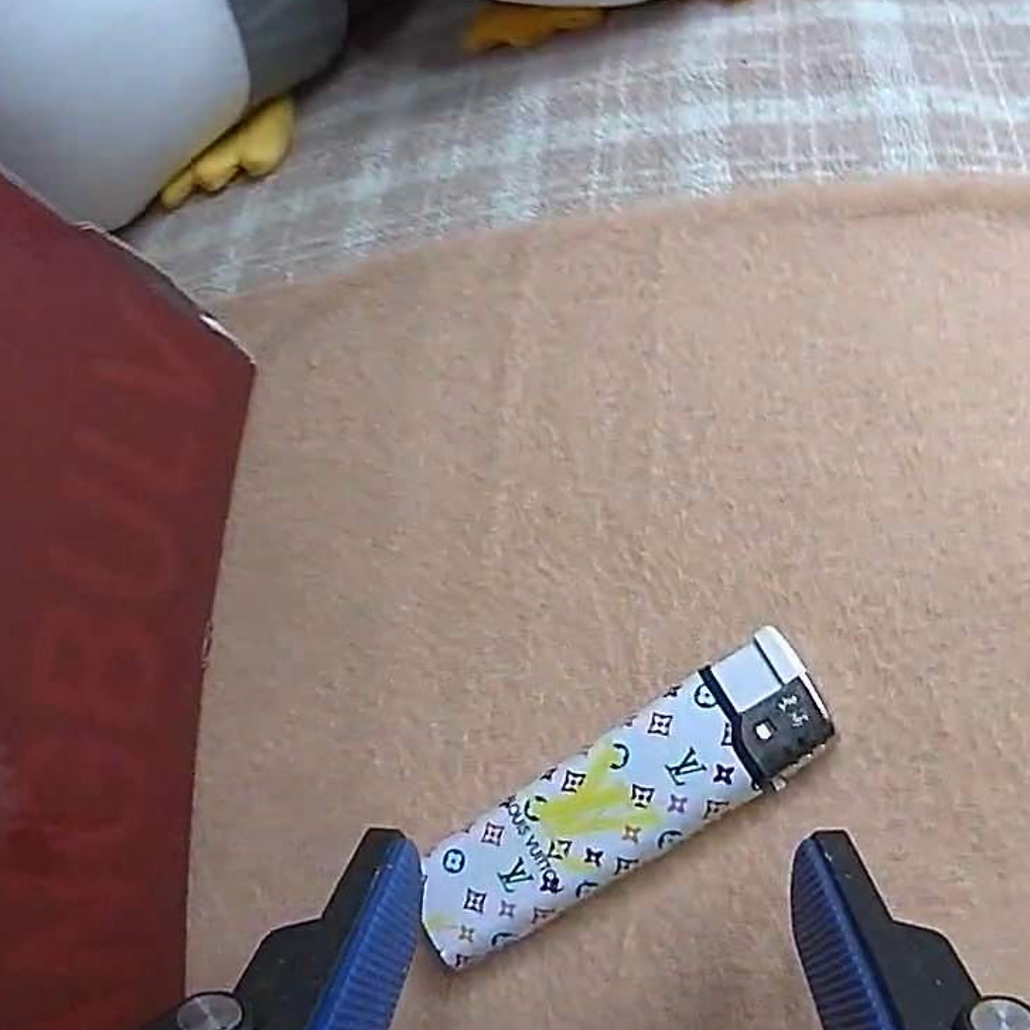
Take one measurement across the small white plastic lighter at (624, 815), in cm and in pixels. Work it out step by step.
Actual span ~ 2.2 cm
Edges: (583, 752), (654, 861)
Span in the image = sqrt((654 - 583)**2 + (861 - 752)**2) = 130 px
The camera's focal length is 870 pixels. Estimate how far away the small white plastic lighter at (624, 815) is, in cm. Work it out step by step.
Distance from the camera = focal length * actual span / span in the image = 870 * 2.2 / 130 = 14.7 cm
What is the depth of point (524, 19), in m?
0.213
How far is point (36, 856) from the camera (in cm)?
13.8
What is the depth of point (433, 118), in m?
0.222
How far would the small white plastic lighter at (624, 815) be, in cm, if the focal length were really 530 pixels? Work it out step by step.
Distance from the camera = focal length * actual span / span in the image = 530 * 2.2 / 130 = 9.0 cm
